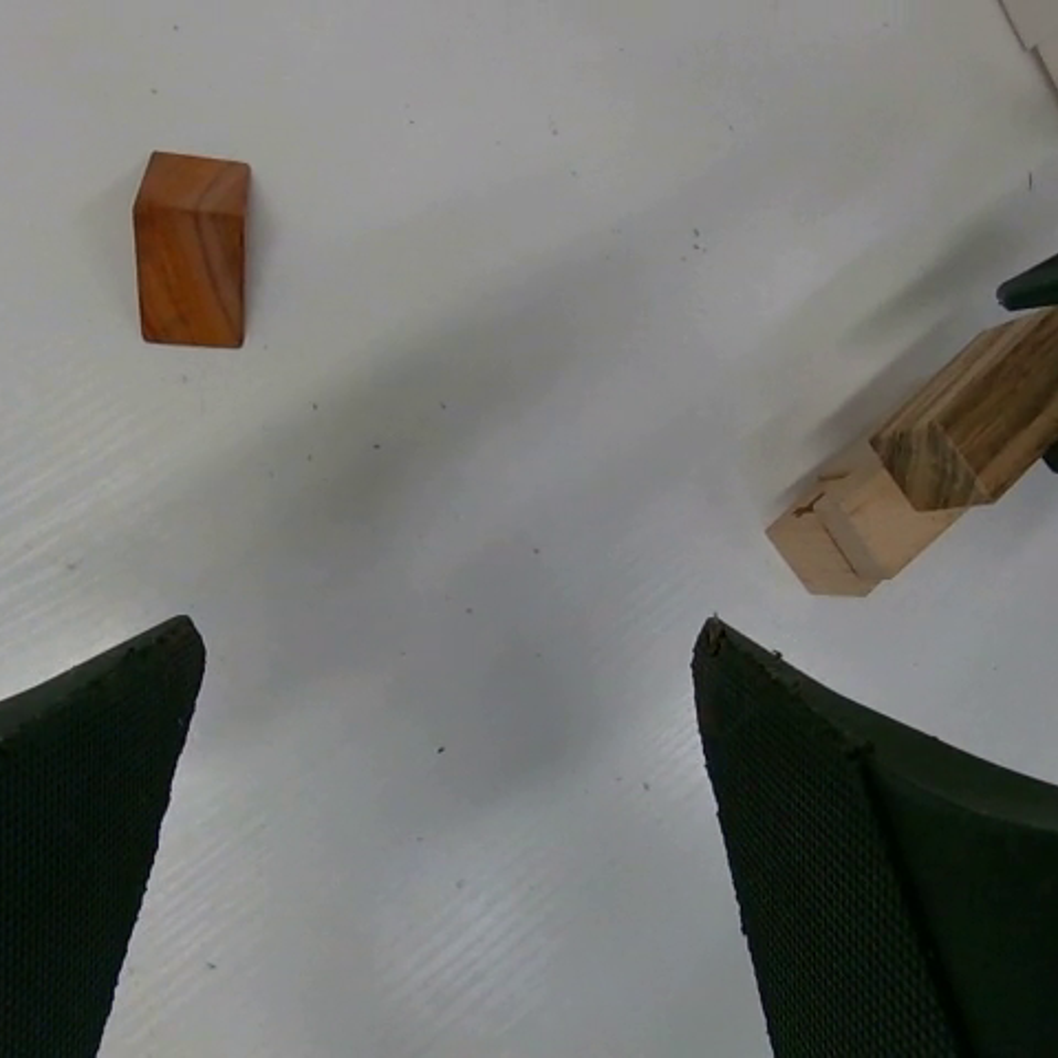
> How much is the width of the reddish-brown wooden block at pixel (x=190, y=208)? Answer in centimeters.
About 2.9cm.
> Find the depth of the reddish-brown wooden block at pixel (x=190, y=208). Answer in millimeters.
About 236mm.
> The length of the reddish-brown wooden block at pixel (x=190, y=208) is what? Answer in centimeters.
About 5.6cm, I think.
